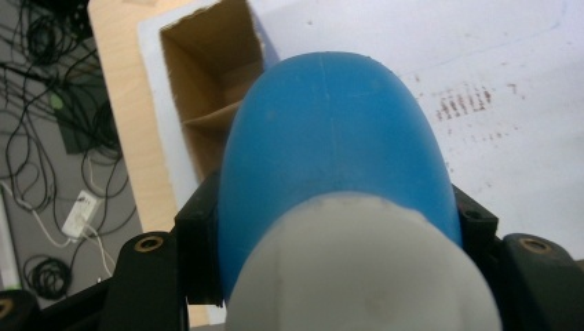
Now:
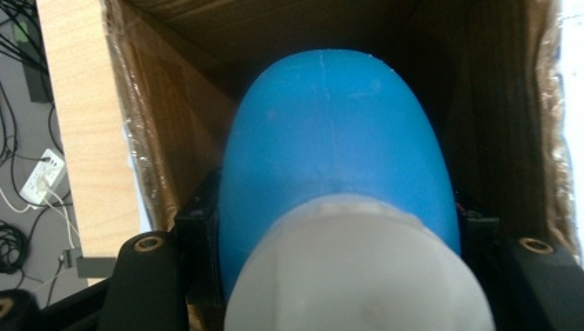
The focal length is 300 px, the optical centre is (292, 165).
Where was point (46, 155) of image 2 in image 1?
[81, 195]
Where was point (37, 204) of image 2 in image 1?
[76, 238]
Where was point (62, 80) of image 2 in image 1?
[127, 140]
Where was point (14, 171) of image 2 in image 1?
[56, 212]
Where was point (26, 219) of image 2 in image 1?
[67, 252]
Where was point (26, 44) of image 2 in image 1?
[62, 110]
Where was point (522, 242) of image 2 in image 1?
on the gripper
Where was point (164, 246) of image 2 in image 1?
on the gripper
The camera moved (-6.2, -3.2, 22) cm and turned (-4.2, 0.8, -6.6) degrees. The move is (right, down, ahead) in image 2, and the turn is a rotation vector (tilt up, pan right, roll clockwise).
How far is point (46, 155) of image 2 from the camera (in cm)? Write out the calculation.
In image 1: (81, 195)
Lens distortion: small
Corrected for the turn = (81, 195) rotated by (4.2, -0.8, 6.6) degrees = (74, 148)
Shift in x = 74 - 46 = 28 px
Pixels from centre = 74 - 292 = -218 px
Depth = (focal length · move right - pixels from centre · move ahead) / shift = (300 · (-6.2) - (-218) · 22) / 28 = (-1860 - (-4796)) / 28 = 2936 / 28 = 104.9 cm
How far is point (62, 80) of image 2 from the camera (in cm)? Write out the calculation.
In image 1: (127, 140)
Lens distortion: small
Corrected for the turn = (127, 140) rotated by (4.2, -0.8, 6.6) degrees = (125, 98)
Shift in x = 125 - 62 = 63 px
Pixels from centre = 125 - 292 = -167 px
Depth = (focal length · move right - pixels from centre · move ahead) / shift = (300 · (-6.2) - (-167) · 22) / 63 = (-1860 - (-3674)) / 63 = 1814 / 63 = 28.8 cm
